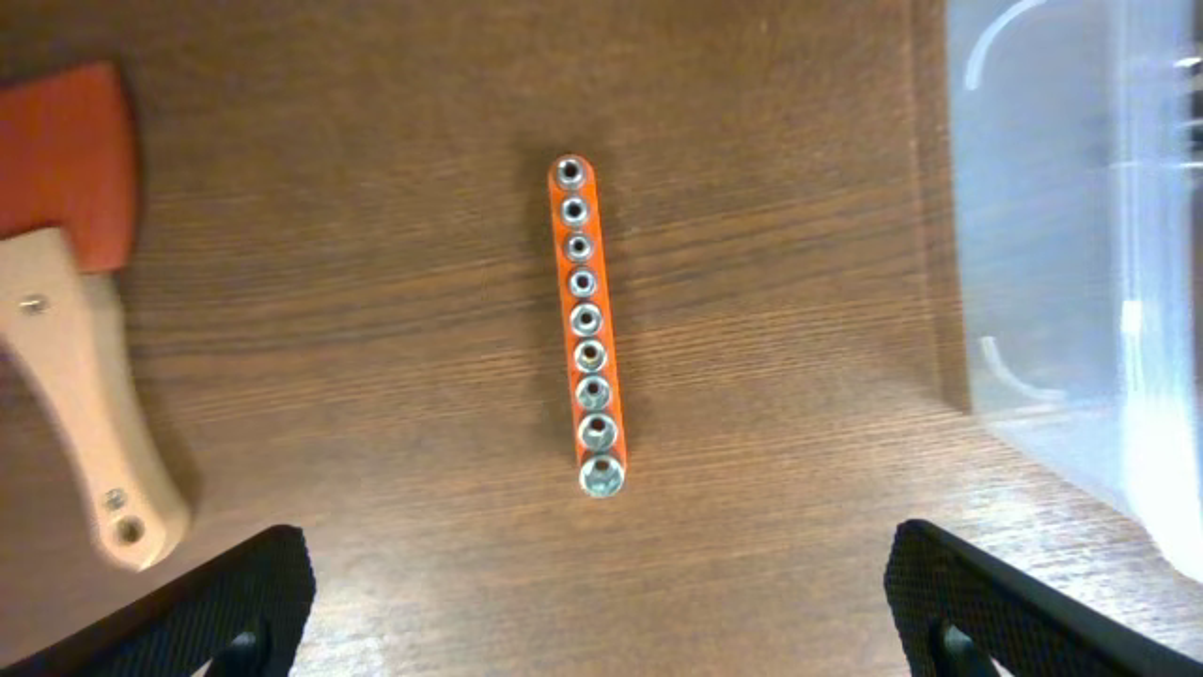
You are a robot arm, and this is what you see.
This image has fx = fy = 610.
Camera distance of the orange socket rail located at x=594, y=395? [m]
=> Approx. 0.218 metres
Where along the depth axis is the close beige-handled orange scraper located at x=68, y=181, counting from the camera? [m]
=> Approx. 0.214 metres
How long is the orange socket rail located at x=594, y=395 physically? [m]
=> Approx. 0.120 metres
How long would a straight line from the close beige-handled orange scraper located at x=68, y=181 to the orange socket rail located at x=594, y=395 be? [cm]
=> Approx. 20.2 centimetres
